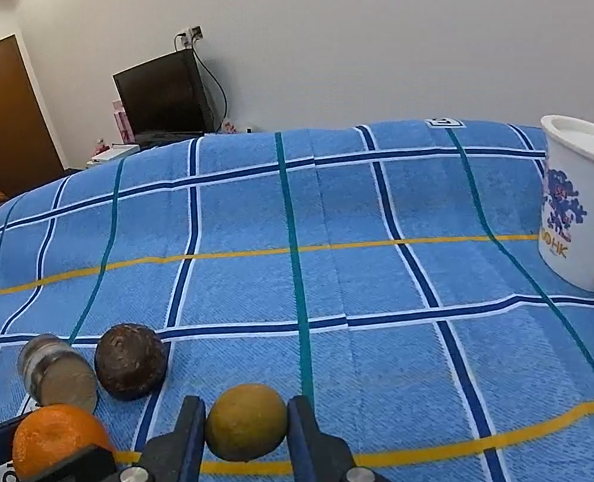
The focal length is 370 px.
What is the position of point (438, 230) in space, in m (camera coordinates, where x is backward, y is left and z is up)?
(-0.262, -0.107, 0.011)

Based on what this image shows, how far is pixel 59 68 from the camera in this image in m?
2.620

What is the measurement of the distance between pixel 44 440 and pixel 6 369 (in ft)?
0.438

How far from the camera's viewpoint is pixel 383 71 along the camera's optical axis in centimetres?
116.6

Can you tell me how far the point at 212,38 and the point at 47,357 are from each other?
1.742 metres

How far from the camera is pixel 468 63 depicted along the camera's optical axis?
0.961 meters

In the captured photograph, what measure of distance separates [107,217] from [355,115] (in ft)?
3.922

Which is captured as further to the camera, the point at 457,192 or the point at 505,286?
the point at 457,192

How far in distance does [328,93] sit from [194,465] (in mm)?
1430

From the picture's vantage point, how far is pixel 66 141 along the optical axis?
3.310 meters

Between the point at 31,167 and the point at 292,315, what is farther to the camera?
the point at 31,167

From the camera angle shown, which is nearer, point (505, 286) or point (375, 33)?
point (505, 286)

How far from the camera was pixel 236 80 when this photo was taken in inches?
62.26

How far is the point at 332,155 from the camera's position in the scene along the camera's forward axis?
292 millimetres

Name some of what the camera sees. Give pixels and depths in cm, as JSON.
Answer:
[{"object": "yellow-green citrus", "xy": [246, 423], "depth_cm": 9.8}]

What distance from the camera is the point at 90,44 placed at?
212.4cm

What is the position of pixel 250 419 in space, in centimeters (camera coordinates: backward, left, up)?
(-9.8, 1.3, -5.3)

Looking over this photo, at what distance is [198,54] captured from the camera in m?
1.628
